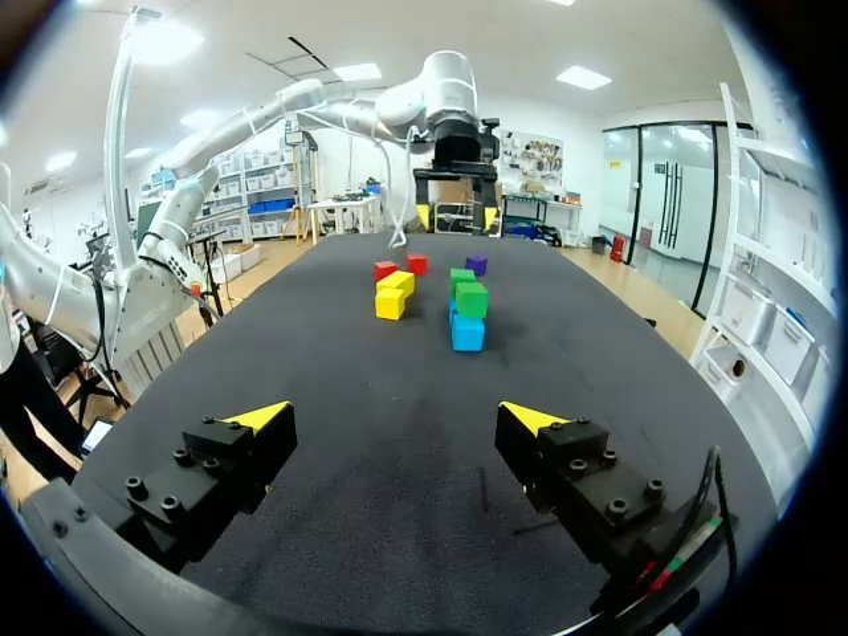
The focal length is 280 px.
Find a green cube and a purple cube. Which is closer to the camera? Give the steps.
Green cube: pixel (472, 297), depth ~ 28.9 cm
Purple cube: pixel (475, 261), depth ~ 50.5 cm
Comparison: 28.9 < 50.5
Answer: green cube
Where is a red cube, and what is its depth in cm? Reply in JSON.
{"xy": [416, 261], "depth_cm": 50.2}
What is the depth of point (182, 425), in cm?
17.4
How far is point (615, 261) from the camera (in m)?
3.482
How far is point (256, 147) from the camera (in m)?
3.783
